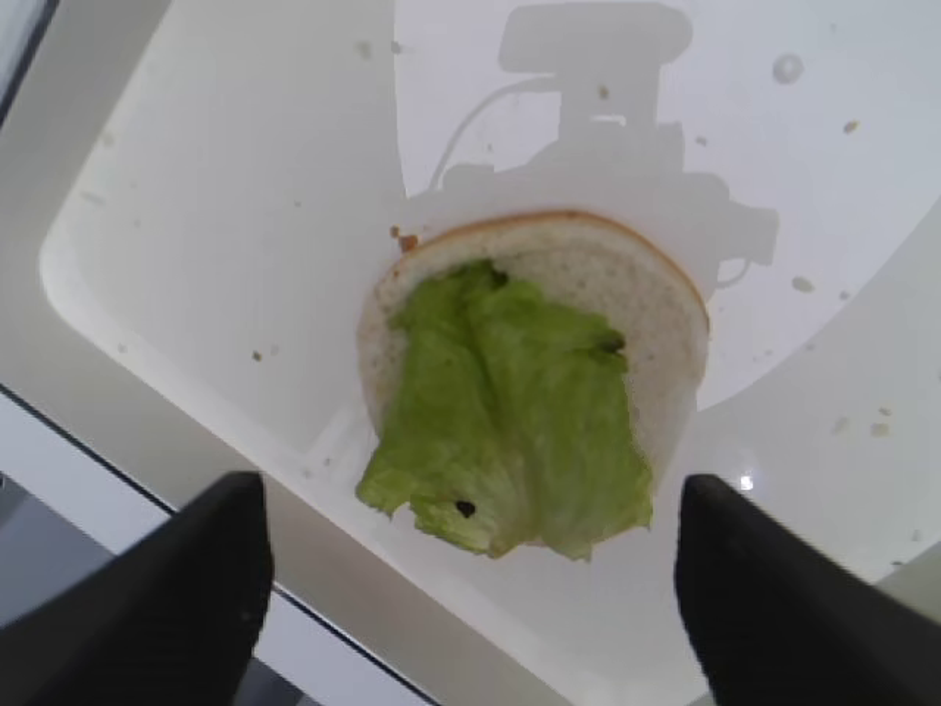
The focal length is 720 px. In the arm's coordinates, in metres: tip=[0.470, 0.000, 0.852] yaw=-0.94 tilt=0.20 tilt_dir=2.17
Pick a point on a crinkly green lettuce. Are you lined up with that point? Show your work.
Crinkly green lettuce: at (509, 411)
Going straight down, the gripper lands at: (514, 402)
Offset right in the image: about -0.002 m
Offset up in the image: about -0.004 m
Image right, in the arm's axes = (cos(yaw), sin(yaw)) = (cos(-0.94), sin(-0.94)) = (0.590, -0.808)
Image up, in the arm's axes = (-sin(yaw), cos(yaw)) = (0.808, 0.590)
Move = offset right * image right + offset up * image up = -0.002 * (0.590, -0.808) + (-0.004) * (0.808, 0.590) = (-0.004, -0.001) m
Goal = tip + move = (0.470, 0.000) + (-0.004, -0.001) = (0.466, -0.001) m
Length of the move = sqrt((-0.004)^2 + (-0.001)^2) = 0.004 m
Lined up (within 0.02 m)? 0.004 < 0.02, so yes
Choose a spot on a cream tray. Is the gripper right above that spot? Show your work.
Cream tray: at (222, 219)
Going straight down, the gripper lands at: (514, 402)
Offset right in the image: about -0.082 m
Offset up in the image: about 0.032 m
Image right, in the arm's axes = (cos(yaw), sin(yaw)) = (cos(-0.94), sin(-0.94)) = (0.590, -0.808)
Image up, in the arm's axes = (-sin(yaw), cos(yaw)) = (0.808, 0.590)
Move = offset right * image right + offset up * image up = -0.082 * (0.590, -0.808) + 0.032 * (0.808, 0.590) = (-0.023, 0.085) m
Goal = tip + move = (0.470, 0.000) + (-0.023, 0.085) = (0.447, 0.085) m
Length of the move = sqrt((-0.023)^2 + 0.085^2) = 0.088 m
Lined up (within 0.02 m)? 0.088 >= 0.02, so no
